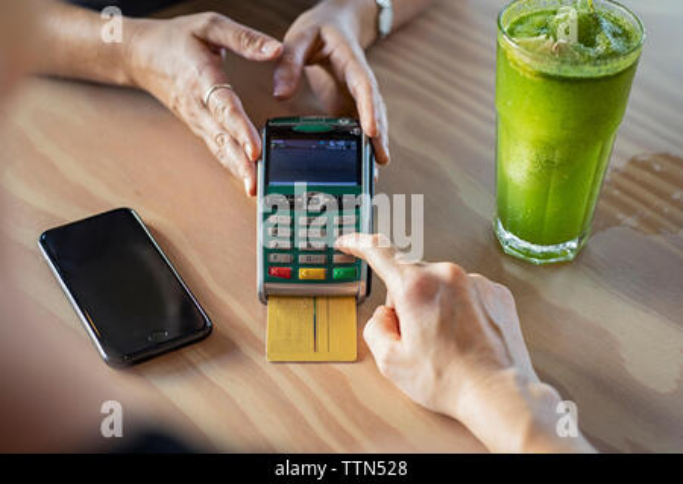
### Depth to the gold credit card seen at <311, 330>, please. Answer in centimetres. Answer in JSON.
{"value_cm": 76.0}

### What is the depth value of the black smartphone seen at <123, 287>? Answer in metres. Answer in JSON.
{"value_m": 0.771}

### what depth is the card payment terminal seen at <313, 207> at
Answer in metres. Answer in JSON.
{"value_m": 0.768}

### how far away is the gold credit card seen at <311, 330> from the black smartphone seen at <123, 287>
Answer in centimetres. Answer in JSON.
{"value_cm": 12.4}

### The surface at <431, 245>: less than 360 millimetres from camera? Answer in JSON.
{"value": false}

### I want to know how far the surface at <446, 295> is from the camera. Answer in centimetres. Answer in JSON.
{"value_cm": 72.5}

